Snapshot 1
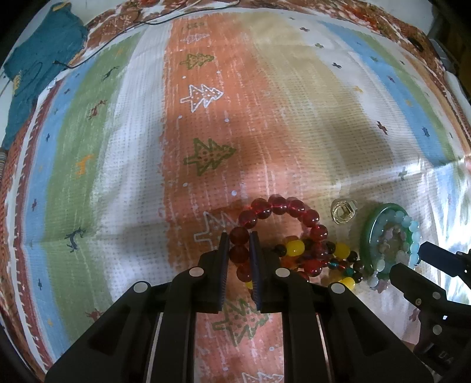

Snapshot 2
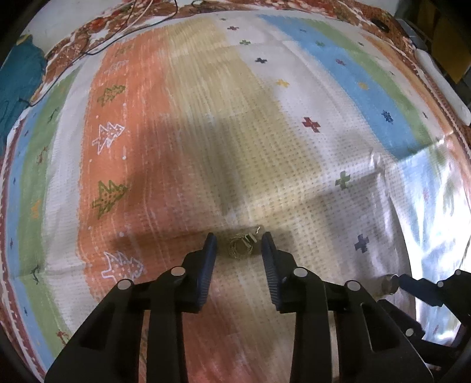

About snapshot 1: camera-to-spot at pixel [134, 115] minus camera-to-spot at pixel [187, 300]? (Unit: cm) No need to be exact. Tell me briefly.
by 9 cm

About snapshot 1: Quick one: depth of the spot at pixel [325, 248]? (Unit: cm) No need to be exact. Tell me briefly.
The depth is 12 cm.

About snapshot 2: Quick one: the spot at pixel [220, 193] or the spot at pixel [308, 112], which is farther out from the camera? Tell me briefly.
I think the spot at pixel [308, 112].

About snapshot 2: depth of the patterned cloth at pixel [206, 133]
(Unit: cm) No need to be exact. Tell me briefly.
14 cm, roughly.

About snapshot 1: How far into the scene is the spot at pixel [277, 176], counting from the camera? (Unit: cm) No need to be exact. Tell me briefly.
Looks like 14 cm.

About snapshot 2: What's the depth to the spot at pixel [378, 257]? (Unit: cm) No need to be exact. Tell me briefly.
Somewhere near 11 cm.

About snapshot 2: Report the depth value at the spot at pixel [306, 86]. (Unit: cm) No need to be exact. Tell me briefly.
The camera is 16 cm from the spot at pixel [306, 86].

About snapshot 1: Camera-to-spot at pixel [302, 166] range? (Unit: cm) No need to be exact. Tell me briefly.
It's about 14 cm away.

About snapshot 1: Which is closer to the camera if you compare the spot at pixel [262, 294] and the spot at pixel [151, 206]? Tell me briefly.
That's the spot at pixel [262, 294].

